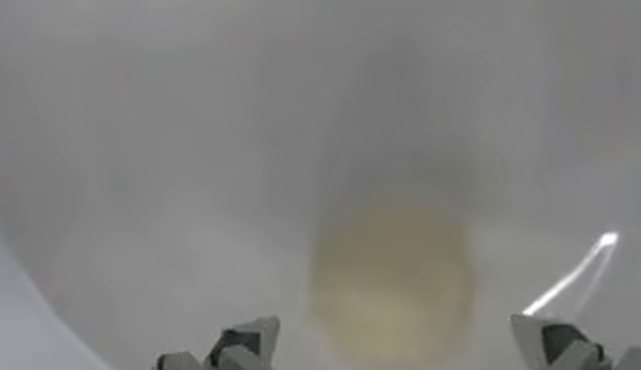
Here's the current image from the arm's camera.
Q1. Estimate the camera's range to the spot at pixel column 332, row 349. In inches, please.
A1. 11.3 inches

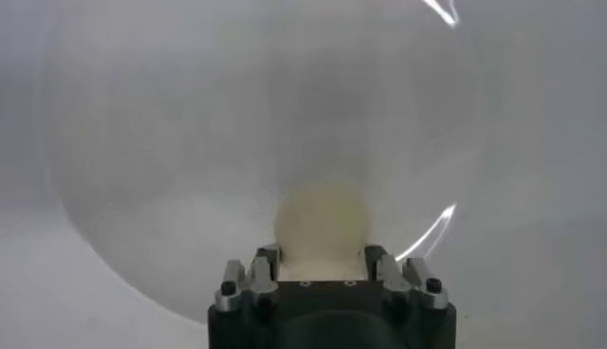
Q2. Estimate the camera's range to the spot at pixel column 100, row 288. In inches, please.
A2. 8.7 inches

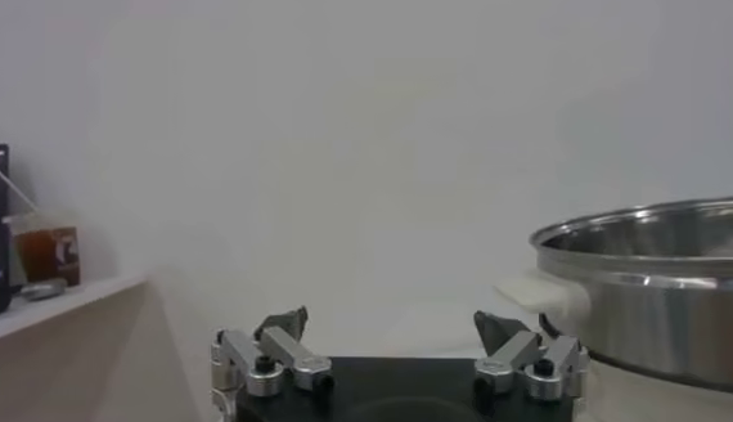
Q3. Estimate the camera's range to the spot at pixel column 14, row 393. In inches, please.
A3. 30.6 inches

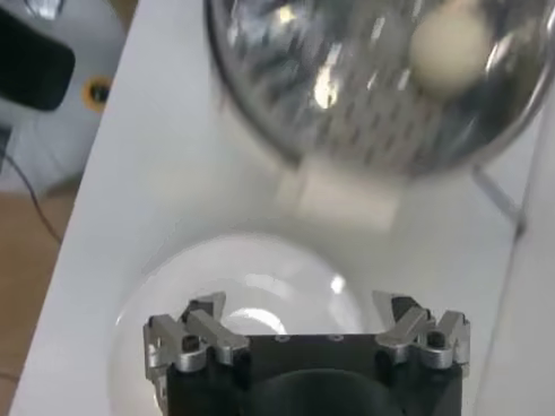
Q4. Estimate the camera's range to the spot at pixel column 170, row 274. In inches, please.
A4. 17.3 inches

